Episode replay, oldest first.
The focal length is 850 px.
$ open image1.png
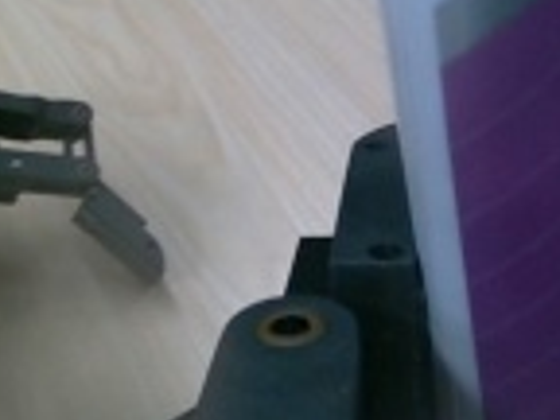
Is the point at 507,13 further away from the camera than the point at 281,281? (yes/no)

No

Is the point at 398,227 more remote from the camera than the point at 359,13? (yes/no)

No

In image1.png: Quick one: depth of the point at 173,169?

38.7 cm

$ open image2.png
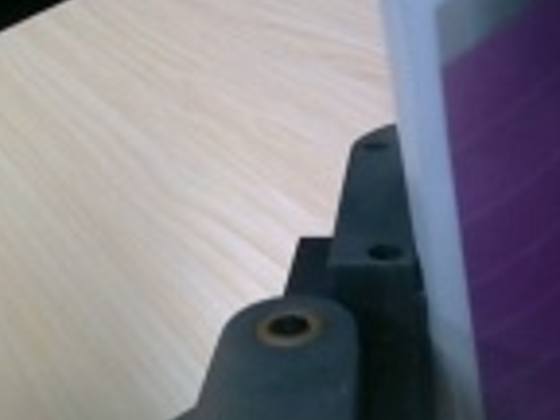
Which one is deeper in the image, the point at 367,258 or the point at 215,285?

The point at 215,285

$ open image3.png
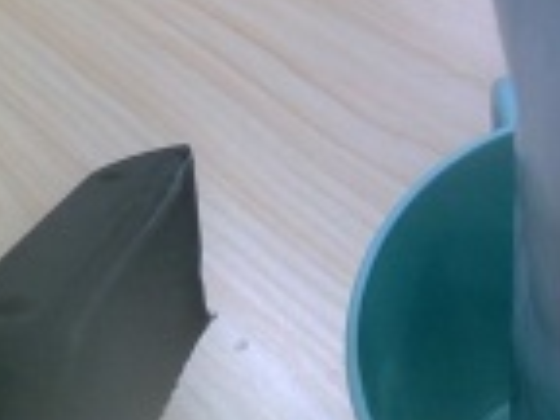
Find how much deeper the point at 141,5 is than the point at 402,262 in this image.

21.7 cm

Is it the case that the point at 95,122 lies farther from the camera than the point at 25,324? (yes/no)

Yes

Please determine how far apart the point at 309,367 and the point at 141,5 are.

19.3 cm

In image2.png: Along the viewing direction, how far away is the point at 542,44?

5.9 cm

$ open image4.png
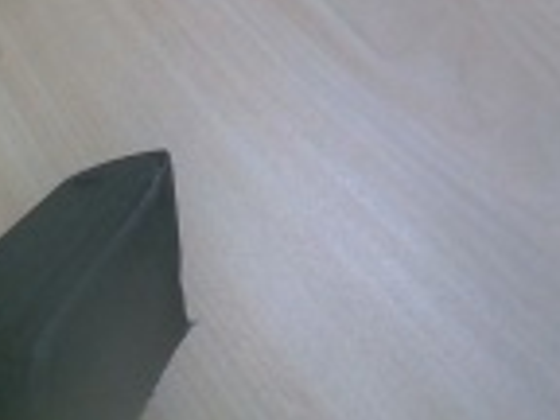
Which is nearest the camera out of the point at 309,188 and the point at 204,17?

The point at 309,188

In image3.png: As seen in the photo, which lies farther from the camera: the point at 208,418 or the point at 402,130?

The point at 402,130

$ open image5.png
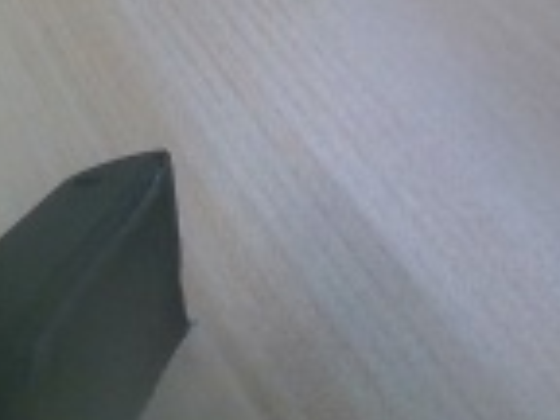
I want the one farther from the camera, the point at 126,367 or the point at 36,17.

The point at 36,17

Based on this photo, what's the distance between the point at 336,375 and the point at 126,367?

3.5 cm

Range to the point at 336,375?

11.2 cm

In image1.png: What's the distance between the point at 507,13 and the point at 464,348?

2.9 cm

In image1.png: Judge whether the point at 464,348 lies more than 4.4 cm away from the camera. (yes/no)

Yes

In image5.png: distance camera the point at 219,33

14.1 cm

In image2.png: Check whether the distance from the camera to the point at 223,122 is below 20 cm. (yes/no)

No

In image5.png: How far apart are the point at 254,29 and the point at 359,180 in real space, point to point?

3.4 cm

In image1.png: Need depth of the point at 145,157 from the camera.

39.8 cm

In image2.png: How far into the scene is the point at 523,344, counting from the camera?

6.9 cm

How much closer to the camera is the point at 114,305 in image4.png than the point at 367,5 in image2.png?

45.3 cm

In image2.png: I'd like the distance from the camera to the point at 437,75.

6.2 cm

